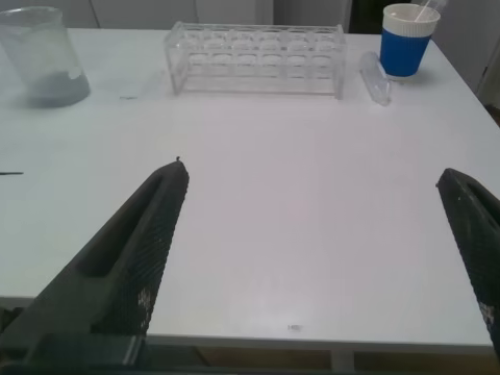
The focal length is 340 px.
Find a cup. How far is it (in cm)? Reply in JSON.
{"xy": [406, 31], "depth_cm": 46.2}
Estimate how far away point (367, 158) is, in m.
0.382
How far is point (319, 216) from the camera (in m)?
0.322
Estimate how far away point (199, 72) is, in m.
0.502
